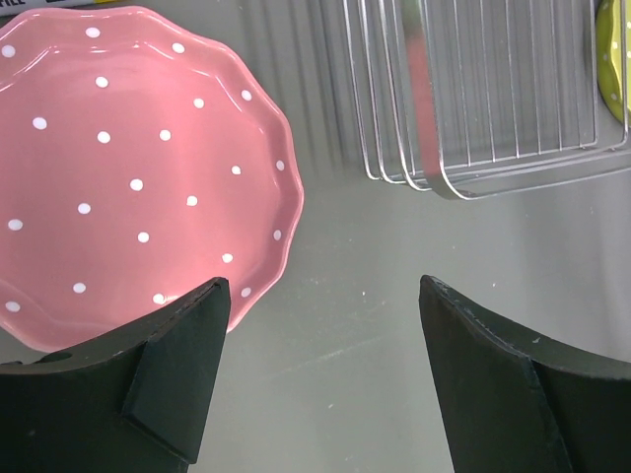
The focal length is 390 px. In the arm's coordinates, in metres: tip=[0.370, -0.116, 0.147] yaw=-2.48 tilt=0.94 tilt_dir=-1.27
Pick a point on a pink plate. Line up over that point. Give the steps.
Pink plate: at (150, 179)
Where the gripper would land: (248, 264)
Offset right in the picture: about -0.059 m
Offset up in the picture: about 0.053 m
Picture right, in the arm's axes = (cos(yaw), sin(yaw)) = (cos(-2.48), sin(-2.48)) = (-0.789, -0.614)
Picture up, in the arm's axes = (-sin(yaw), cos(yaw)) = (0.614, -0.789)
Move = offset right * picture right + offset up * picture up = -0.059 * (-0.789, -0.614) + 0.053 * (0.614, -0.789) = (0.079, -0.006) m
Goal = tip + move = (0.370, -0.116) + (0.079, -0.006) = (0.449, -0.122) m
Distance to move = sqrt(0.079^2 + (-0.006)^2) = 0.079 m
Lined up already (within 0.02 m)? 0.079 >= 0.02, so no
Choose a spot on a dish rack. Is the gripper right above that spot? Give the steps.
Dish rack: at (478, 103)
Where the gripper would land: (248, 264)
Offset right in the picture: about 0.213 m
Offset up in the picture: about 0.137 m
Picture right, in the arm's axes = (cos(yaw), sin(yaw)) = (cos(-2.48), sin(-2.48)) = (-0.789, -0.614)
Picture up, in the arm's axes = (-sin(yaw), cos(yaw)) = (0.614, -0.789)
Move = offset right * picture right + offset up * picture up = 0.213 * (-0.789, -0.614) + 0.137 * (0.614, -0.789) = (-0.084, -0.239) m
Goal = tip + move = (0.370, -0.116) + (-0.084, -0.239) = (0.286, -0.355) m
Distance to move = sqrt((-0.084)^2 + (-0.239)^2) = 0.253 m
Lined up (within 0.02 m)? 0.253 >= 0.02, so no
